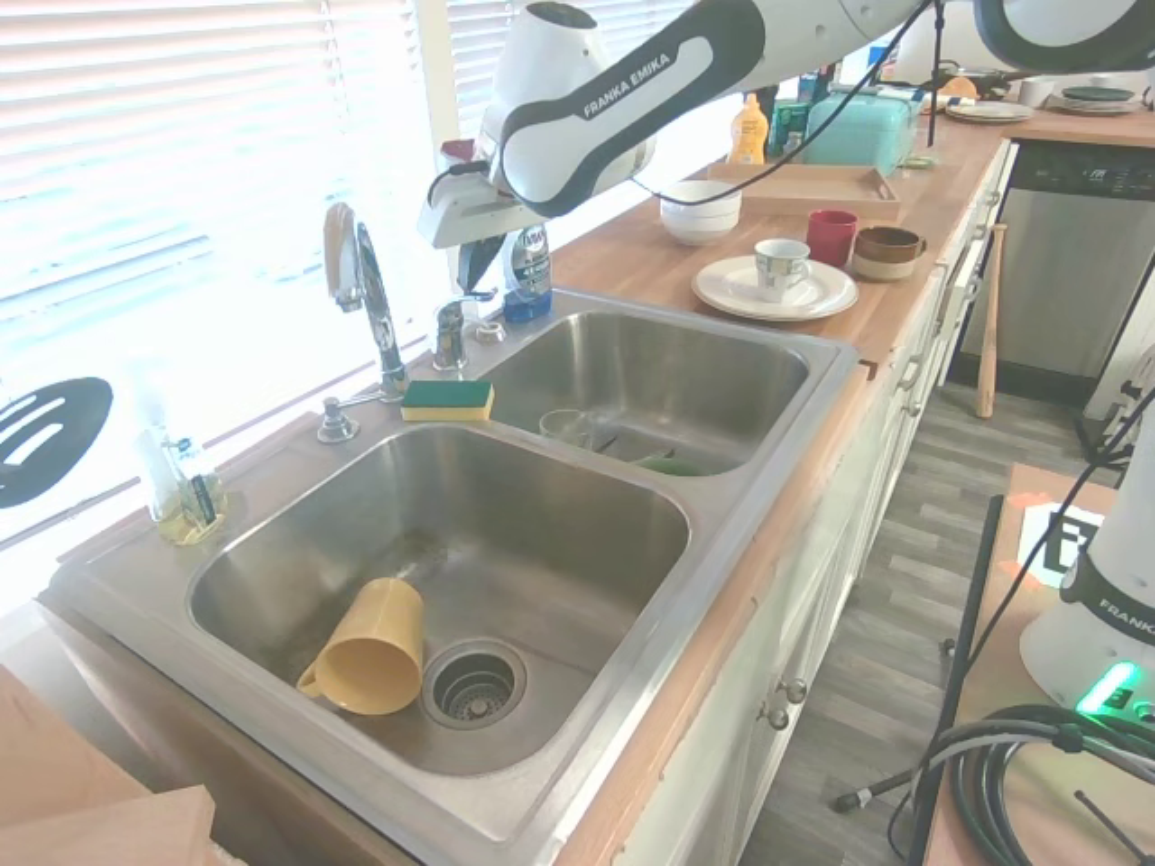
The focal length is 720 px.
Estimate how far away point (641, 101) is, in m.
0.570
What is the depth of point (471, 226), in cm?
79.8
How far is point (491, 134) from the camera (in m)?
0.732
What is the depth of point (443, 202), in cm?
74.3
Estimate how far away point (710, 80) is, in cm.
54.4
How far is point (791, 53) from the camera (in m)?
0.540
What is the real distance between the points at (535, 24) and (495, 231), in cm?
23.3
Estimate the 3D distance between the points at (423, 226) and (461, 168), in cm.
7.5
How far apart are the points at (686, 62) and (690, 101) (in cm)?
2.8
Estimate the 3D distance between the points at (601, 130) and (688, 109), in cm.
7.4
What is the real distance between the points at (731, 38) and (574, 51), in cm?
19.2
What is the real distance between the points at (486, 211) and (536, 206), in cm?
16.4
